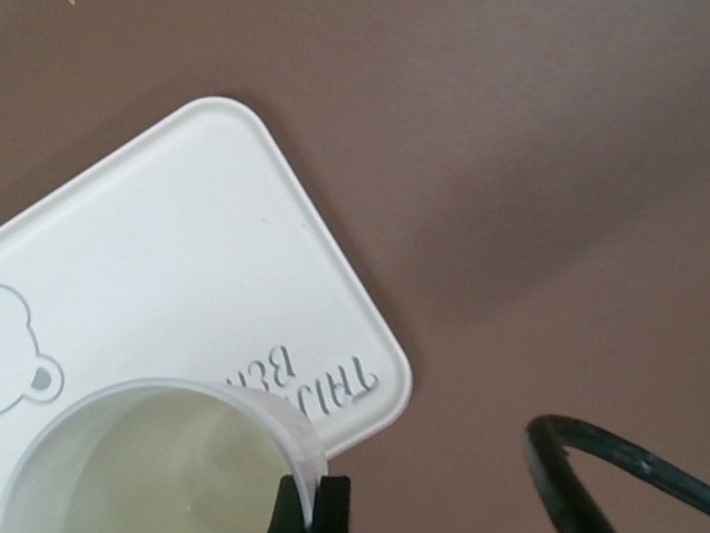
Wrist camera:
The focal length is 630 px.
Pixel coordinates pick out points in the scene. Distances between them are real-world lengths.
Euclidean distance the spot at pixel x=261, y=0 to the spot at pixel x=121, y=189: 14 cm.
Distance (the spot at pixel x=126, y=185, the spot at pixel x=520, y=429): 28 cm.
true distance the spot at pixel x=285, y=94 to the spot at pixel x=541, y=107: 15 cm.
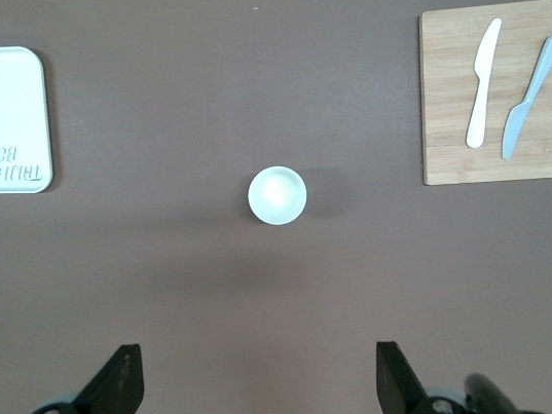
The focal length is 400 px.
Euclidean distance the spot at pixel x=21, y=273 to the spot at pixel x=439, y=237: 67 cm.
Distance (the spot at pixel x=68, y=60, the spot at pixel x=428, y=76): 53 cm.
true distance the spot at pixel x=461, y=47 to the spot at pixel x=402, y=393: 54 cm.
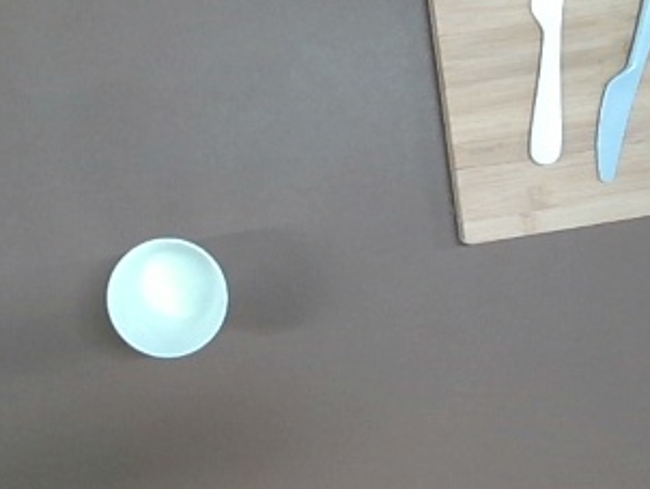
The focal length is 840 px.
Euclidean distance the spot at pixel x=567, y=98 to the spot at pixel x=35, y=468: 48 cm.
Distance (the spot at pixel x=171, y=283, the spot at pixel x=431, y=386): 21 cm.
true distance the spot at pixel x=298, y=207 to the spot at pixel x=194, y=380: 15 cm.
